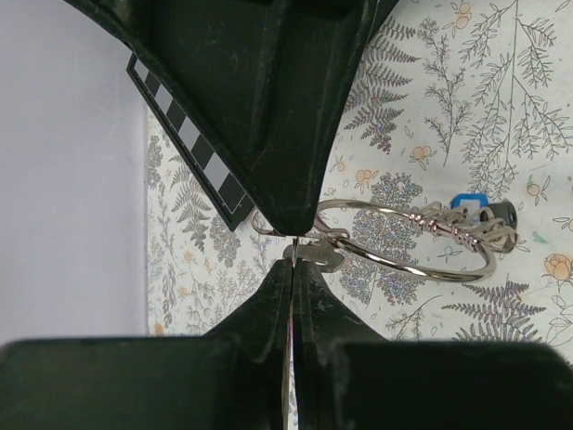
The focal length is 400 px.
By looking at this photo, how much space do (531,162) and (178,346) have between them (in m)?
0.315

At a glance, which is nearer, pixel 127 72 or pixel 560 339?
pixel 560 339

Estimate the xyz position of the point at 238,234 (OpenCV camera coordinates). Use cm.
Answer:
(-5.9, 2.4, 49.7)

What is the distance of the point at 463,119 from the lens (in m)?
0.310

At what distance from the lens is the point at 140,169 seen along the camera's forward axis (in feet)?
2.102

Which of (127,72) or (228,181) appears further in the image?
(127,72)

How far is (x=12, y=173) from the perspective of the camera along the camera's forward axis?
52.3cm

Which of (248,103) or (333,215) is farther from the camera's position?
(333,215)

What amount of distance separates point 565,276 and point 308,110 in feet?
0.835

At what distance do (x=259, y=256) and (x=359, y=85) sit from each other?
0.735ft

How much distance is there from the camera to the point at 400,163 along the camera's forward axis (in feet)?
1.143

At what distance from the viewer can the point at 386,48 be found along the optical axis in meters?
0.348

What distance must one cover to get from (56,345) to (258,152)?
9.8 cm

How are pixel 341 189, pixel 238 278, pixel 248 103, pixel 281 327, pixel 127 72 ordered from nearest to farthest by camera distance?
pixel 281 327 < pixel 248 103 < pixel 341 189 < pixel 238 278 < pixel 127 72

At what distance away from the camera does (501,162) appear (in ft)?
0.967

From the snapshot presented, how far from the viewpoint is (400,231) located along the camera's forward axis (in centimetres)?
35.4

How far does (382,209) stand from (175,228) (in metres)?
0.337

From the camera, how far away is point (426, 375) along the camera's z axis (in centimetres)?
3.0

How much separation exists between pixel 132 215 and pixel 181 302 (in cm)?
17.2

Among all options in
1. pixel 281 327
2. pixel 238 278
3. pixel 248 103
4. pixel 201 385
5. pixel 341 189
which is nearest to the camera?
pixel 201 385

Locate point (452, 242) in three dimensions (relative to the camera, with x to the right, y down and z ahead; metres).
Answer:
(0.138, 0.023, 0.324)

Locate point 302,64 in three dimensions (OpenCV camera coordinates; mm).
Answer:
(5, -44, 117)

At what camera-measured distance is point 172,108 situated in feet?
1.739
